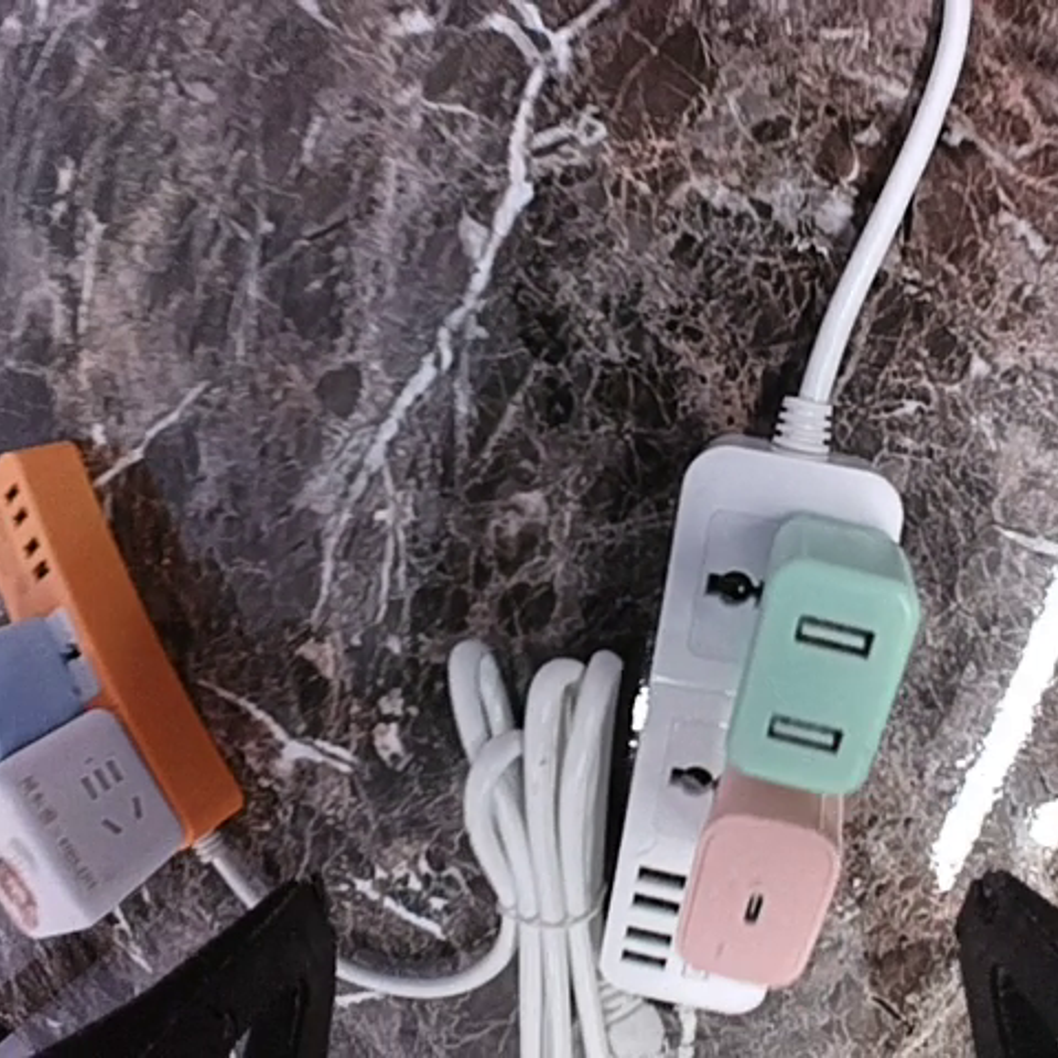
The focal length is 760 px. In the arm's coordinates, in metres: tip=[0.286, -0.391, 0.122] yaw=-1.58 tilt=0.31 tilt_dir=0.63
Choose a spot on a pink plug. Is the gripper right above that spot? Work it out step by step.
Pink plug: pixel (761, 882)
Where the gripper would land: (718, 705)
Gap right in the image ≈ 0.013 m
Gap up in the image ≈ -0.018 m
Image right, in the arm's axes = (cos(yaw), sin(yaw)) = (cos(-1.58), sin(-1.58)) = (-0.009, -1.000)
Image up, in the arm's axes = (-sin(yaw), cos(yaw)) = (1.000, -0.009)
Move = gap right × image right + gap up × image up = 0.013 × (-0.009, -1.000) + (-0.018) × (1.000, -0.009) = (-0.018, -0.013) m
New position = tip + move = (0.286, -0.391) + (-0.018, -0.013) = (0.268, -0.404) m
Length of the move = √((-0.018)² + (-0.013)²) = 0.022 m
Lined up (within 0.02 m)? 0.022 ≥ 0.02, so no
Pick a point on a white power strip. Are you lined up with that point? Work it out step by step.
White power strip: pixel (741, 486)
Where the gripper would land: (718, 705)
Gap right in the image ≈ 0.005 m
Gap up in the image ≈ 0.051 m
Image right, in the arm's axes = (cos(yaw), sin(yaw)) = (cos(-1.58), sin(-1.58)) = (-0.009, -1.000)
Image up, in the arm's axes = (-sin(yaw), cos(yaw)) = (1.000, -0.009)
Move = gap right × image right + gap up × image up = 0.005 × (-0.009, -1.000) + 0.051 × (1.000, -0.009) = (0.051, -0.005) m
New position = tip + move = (0.286, -0.391) + (0.051, -0.005) = (0.337, -0.396) m
Length of the move = √(0.051² + (-0.005)²) = 0.051 m
Lined up (within 0.02 m)? 0.051 ≥ 0.02, so no
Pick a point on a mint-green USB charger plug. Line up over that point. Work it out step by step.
Mint-green USB charger plug: pixel (840, 611)
Where the gripper would land: (718, 705)
Gap right in the image ≈ 0.024 m
Gap up in the image ≈ 0.036 m
Image right, in the arm's axes = (cos(yaw), sin(yaw)) = (cos(-1.58), sin(-1.58)) = (-0.009, -1.000)
Image up, in the arm's axes = (-sin(yaw), cos(yaw)) = (1.000, -0.009)
Move = gap right × image right + gap up × image up = 0.024 × (-0.009, -1.000) + 0.036 × (1.000, -0.009) = (0.036, -0.024) m
New position = tip + move = (0.286, -0.391) + (0.036, -0.024) = (0.322, -0.415) m
Length of the move = √(0.036² + (-0.024)²) = 0.043 m
Lined up before moving (within 0.02 m)? 0.043 ≥ 0.02, so no
